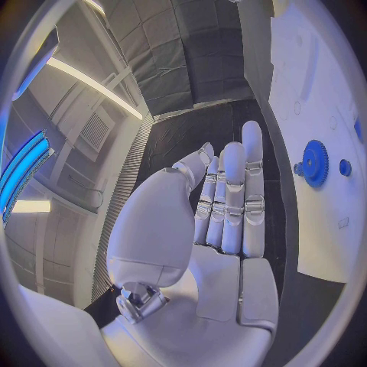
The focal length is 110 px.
Between pixel <114, 206> and pixel <269, 182>, the greater distance from the camera belongs to pixel <114, 206>.
From the viewpoint of this photo, pixel <271, 182> is 0.63 m away.
Between pixel <111, 149> and pixel <130, 109>, the lens is nearest to pixel <130, 109>.
The depth of pixel <139, 148> is 1.39 m.
From where the picture was taken, pixel <109, 179> is about 1.42 m away.
Going straight from pixel <271, 182> to pixel <111, 149> covers 2.33 m.
